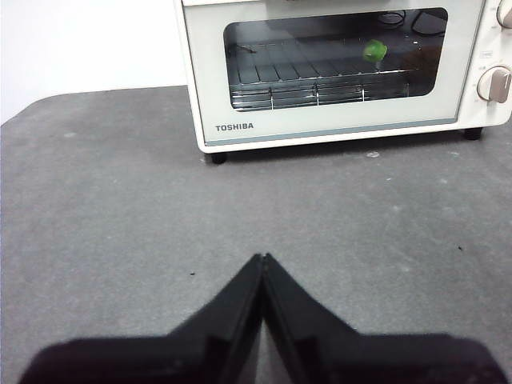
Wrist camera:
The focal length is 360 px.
### Are my finger tips less than 73 centimetres off from the oven at (336,129)? Return JSON.
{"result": true}

